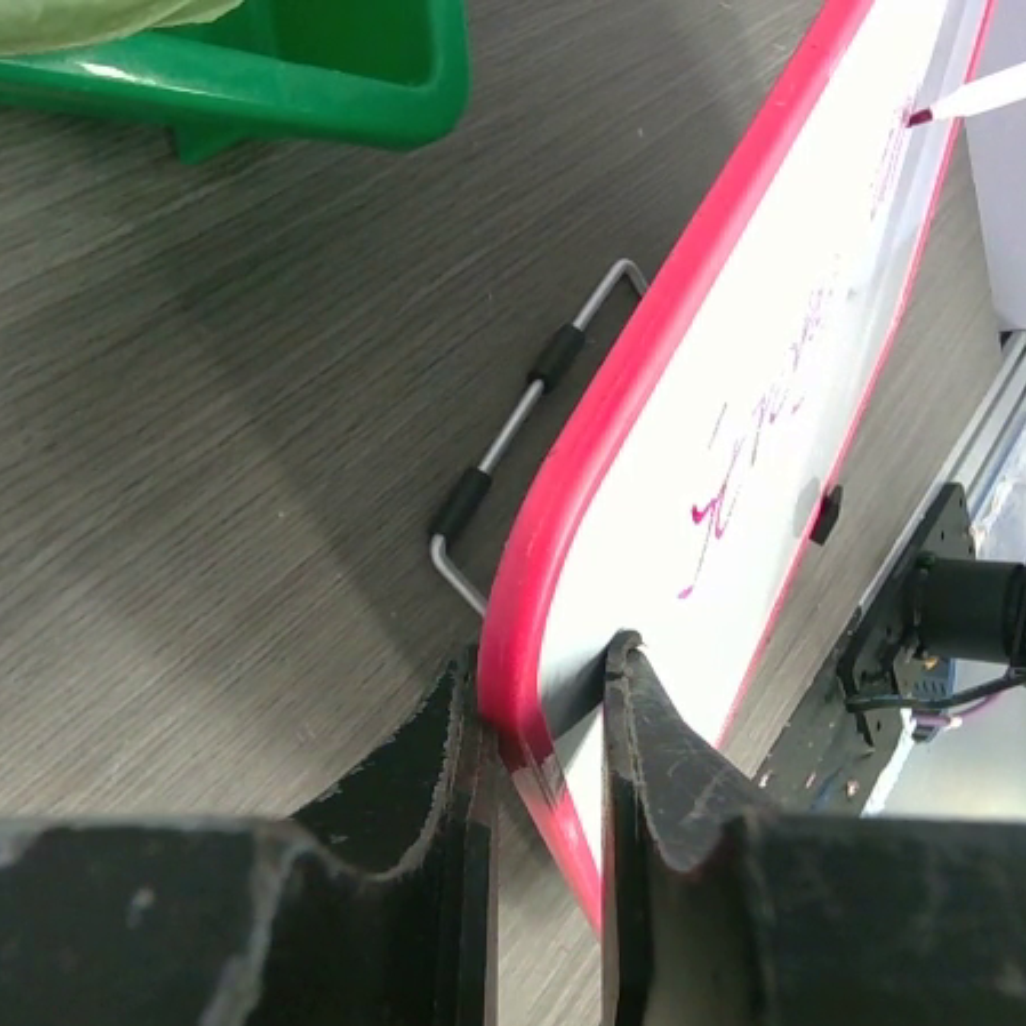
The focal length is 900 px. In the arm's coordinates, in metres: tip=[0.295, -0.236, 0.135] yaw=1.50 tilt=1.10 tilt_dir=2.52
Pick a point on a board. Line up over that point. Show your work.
Board: at (668, 513)
Spot straight below the gripper: (214, 618)
Gap right in the image ≈ 0.013 m
Gap up in the image ≈ 0.025 m
Image right, in the arm's axes = (cos(yaw), sin(yaw)) = (cos(1.50), sin(1.50)) = (0.071, 0.997)
Image up, in the arm's axes = (-sin(yaw), cos(yaw)) = (-0.997, 0.071)
Move = gap right × image right + gap up × image up = 0.013 × (0.071, 0.997) + 0.025 × (-0.997, 0.071) = (-0.024, 0.015) m
New position = tip + move = (0.295, -0.236) + (-0.024, 0.015) = (0.271, -0.221) m
Length of the move = √((-0.024)² + 0.015²) = 0.028 m
Lined up already (within 0.02 m)? 0.028 ≥ 0.02, so no
